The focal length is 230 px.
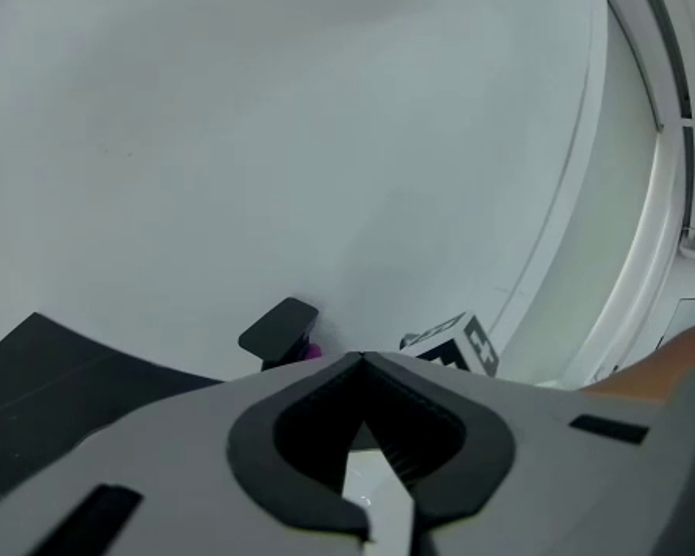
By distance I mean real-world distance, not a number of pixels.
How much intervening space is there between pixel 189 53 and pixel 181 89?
4.1 cm

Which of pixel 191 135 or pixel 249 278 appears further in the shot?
pixel 249 278

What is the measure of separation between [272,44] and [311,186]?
166 millimetres

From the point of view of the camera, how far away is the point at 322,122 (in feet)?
0.723

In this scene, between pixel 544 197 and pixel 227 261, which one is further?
pixel 544 197

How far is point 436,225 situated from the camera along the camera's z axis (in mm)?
309

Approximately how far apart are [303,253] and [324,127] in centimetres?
14.8

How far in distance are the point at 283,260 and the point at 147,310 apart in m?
0.200

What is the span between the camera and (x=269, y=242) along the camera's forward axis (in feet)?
0.871

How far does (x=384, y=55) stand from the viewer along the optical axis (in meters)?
0.196

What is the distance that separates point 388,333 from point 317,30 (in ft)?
1.365

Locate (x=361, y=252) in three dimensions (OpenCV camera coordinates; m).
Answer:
(0.018, -0.033, 0.298)

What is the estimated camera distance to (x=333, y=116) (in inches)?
8.65

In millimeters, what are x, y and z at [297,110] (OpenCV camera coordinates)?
(-56, -176, 209)

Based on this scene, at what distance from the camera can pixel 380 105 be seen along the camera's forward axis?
22.3cm

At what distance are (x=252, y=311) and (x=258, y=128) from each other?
21.9 centimetres

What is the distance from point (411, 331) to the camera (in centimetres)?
38.1

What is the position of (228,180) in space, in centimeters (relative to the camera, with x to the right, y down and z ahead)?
(-12.9, -10.1, 22.5)

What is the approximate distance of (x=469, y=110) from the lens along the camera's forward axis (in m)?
0.245

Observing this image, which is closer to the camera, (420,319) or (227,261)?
(227,261)

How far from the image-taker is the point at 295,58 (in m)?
0.182
